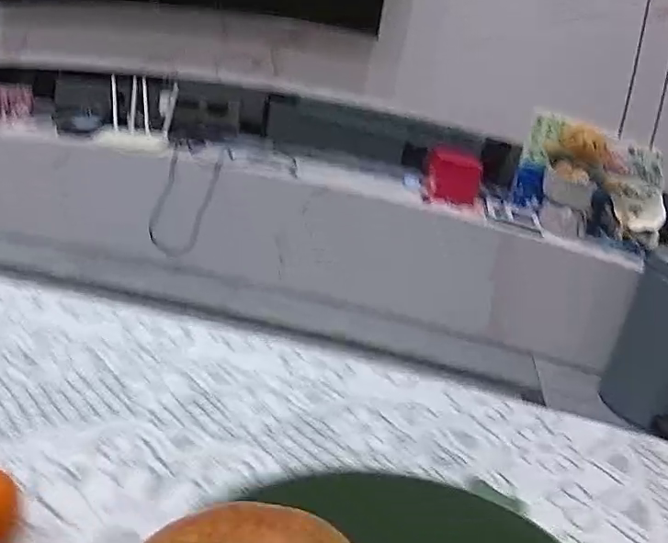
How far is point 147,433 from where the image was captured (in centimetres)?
43.5

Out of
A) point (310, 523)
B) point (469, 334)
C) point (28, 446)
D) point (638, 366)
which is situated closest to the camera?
point (310, 523)

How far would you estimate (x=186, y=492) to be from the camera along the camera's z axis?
15.26 inches

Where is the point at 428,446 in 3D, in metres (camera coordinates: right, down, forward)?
(0.071, 0.126, 0.493)

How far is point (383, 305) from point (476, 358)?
0.28 metres

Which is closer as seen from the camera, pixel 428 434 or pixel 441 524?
pixel 441 524

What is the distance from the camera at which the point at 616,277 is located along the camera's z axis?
66.12 inches

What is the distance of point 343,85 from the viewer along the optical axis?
1.90m

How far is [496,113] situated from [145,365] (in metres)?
1.57

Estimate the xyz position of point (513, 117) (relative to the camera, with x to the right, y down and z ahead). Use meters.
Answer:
(0.503, -0.444, 1.862)

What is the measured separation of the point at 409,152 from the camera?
6.462 ft

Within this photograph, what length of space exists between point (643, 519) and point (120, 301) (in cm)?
139.0

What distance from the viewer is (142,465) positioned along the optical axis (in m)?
0.40

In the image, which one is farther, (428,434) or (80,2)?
(80,2)

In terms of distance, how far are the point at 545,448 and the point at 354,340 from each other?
1131 mm

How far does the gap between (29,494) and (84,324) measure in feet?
0.76

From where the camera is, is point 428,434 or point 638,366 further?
point 638,366

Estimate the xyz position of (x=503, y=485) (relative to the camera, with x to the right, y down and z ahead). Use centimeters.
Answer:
(12.3, 14.7, 46.2)

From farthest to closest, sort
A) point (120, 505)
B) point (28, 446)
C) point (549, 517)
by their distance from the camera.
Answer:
point (549, 517) > point (28, 446) > point (120, 505)

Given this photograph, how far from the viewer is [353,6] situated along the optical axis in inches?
68.56

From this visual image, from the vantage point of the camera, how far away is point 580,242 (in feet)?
5.71

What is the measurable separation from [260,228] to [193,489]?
141.0 cm

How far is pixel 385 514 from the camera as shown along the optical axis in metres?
0.30
